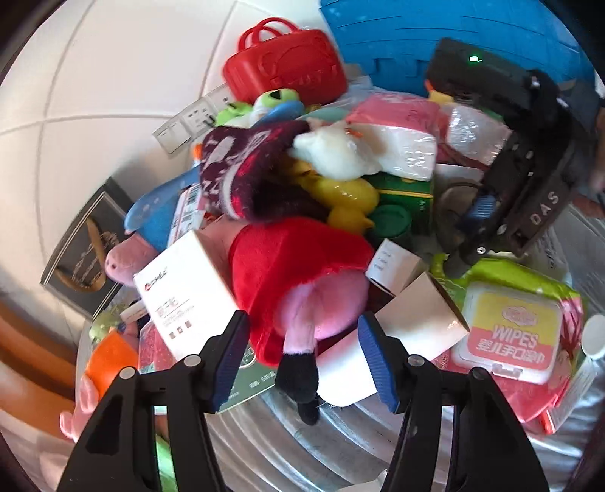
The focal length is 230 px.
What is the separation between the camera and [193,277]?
6.59 inches

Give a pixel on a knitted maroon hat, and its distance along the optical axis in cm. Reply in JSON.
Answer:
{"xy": [242, 170], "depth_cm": 14.8}

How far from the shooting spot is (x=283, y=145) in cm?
15.4

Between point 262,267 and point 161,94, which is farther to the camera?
point 161,94

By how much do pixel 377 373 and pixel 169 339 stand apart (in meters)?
0.16

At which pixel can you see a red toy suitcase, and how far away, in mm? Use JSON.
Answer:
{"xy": [287, 68], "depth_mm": 405}

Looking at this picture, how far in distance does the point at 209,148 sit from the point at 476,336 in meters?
0.28

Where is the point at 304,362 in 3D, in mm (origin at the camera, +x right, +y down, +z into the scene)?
(1, 55, 112)

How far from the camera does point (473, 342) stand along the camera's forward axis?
0.12 meters

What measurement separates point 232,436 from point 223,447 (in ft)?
0.06

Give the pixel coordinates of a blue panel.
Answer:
(435,38)

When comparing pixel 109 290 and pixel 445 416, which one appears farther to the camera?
pixel 109 290

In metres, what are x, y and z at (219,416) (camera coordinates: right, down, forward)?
(-0.079, 0.152, 0.173)

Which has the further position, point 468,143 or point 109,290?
point 109,290

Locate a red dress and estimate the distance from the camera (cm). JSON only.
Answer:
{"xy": [295, 273], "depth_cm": 12.2}

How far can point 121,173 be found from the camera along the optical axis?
40.3 centimetres

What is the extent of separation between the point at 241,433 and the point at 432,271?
0.21 meters

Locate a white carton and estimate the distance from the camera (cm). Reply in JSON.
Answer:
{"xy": [185, 291], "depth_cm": 16.6}

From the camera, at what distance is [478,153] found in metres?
0.18

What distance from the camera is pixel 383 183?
0.20m

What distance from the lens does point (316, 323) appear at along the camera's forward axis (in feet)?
0.41

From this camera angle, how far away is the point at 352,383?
0.415ft
